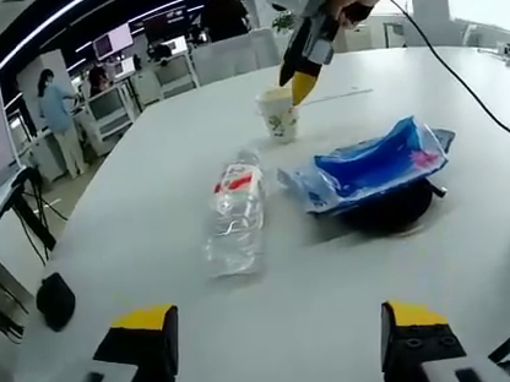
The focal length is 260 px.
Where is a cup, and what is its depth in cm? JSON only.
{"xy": [275, 103], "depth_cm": 38.5}
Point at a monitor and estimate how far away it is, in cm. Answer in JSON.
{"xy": [117, 39], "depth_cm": 249.0}
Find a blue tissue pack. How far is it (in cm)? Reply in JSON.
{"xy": [335, 183], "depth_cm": 25.0}
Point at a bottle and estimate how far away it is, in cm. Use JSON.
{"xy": [234, 245], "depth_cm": 24.5}
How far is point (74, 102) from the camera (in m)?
2.408
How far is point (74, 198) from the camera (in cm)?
224.7
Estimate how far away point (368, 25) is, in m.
2.990
